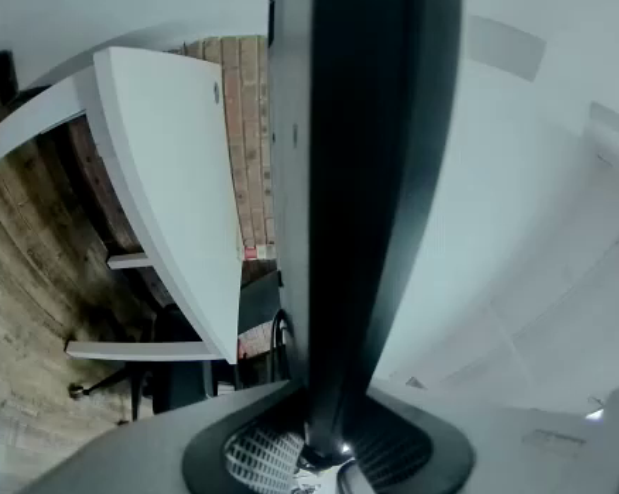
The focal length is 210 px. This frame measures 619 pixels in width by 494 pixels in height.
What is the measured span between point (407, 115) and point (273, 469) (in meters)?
0.137

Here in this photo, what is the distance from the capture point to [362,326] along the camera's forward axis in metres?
0.054

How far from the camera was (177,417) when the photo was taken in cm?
5.3

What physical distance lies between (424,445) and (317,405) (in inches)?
1.74

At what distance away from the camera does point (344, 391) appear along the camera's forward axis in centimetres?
6.6

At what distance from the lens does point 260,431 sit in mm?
62

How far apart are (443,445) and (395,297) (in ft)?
0.155

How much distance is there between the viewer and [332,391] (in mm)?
67

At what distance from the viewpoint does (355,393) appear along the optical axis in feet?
0.227

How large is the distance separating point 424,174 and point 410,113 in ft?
0.042

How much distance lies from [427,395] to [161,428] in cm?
9.6

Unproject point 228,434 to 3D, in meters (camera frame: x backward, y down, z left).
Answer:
(-0.050, 0.059, 0.026)

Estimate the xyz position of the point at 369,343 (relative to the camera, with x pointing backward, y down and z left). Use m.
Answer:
(-0.058, 0.029, -0.018)

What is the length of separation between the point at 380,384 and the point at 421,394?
0.018m

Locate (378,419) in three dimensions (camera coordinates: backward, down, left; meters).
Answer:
(-0.066, 0.069, -0.028)

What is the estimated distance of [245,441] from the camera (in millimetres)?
55

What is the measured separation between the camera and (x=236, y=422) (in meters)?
0.056

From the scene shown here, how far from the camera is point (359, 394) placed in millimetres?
71
